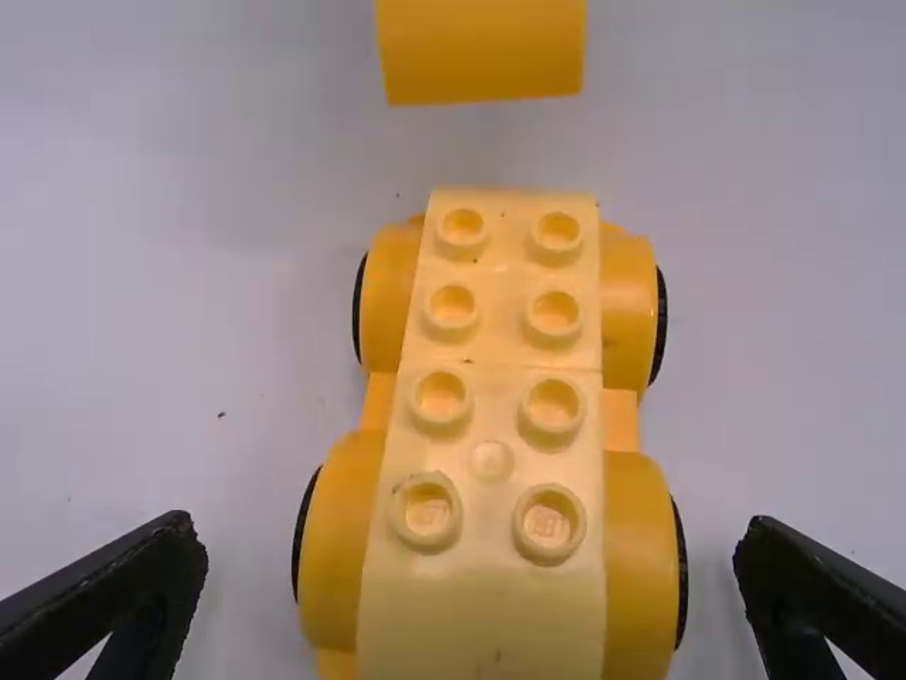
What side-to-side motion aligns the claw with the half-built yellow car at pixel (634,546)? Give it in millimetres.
Right by 23 mm

